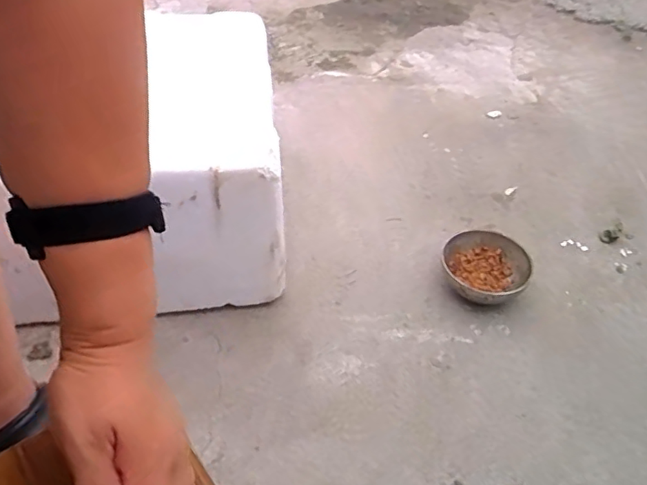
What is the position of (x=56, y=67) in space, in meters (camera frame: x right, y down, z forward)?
(-0.121, -0.079, 0.256)

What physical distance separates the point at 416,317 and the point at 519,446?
225 mm

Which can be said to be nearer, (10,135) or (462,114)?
(10,135)

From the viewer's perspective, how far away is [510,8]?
1.655 meters

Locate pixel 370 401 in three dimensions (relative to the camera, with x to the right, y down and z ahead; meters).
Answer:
(0.061, 0.205, 0.707)

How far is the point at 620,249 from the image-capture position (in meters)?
0.885

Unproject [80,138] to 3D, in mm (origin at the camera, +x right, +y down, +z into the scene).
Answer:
(-115, -49, 267)

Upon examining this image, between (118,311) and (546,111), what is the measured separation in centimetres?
112.4

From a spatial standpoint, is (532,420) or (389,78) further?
(389,78)

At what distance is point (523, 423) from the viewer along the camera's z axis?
0.691 m

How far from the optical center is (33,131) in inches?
10.61

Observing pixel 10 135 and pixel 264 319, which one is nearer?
pixel 10 135

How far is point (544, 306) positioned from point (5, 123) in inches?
29.37

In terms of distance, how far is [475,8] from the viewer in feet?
5.371

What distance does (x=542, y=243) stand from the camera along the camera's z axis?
0.898m

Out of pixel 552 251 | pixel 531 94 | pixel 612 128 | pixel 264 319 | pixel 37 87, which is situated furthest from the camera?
pixel 531 94

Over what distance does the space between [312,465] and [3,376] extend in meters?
0.343

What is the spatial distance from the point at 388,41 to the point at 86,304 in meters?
1.326

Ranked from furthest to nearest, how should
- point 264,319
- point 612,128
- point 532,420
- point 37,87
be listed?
point 612,128, point 264,319, point 532,420, point 37,87

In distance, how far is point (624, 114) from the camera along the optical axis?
45.95 inches

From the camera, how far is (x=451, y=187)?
3.396 ft

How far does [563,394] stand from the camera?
713mm

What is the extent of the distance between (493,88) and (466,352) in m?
0.778
